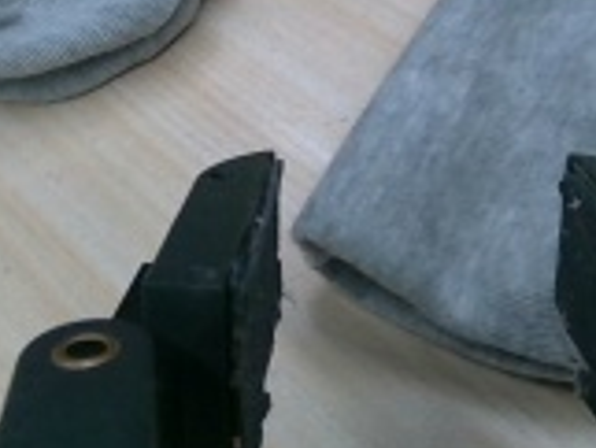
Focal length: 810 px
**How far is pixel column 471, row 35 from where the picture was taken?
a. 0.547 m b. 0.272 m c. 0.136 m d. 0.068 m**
c

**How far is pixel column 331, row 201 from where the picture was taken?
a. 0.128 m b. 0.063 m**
a

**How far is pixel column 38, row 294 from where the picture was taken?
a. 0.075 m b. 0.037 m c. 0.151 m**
c

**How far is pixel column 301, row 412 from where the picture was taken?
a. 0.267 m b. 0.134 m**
b

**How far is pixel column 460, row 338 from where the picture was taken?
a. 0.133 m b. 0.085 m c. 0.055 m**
a

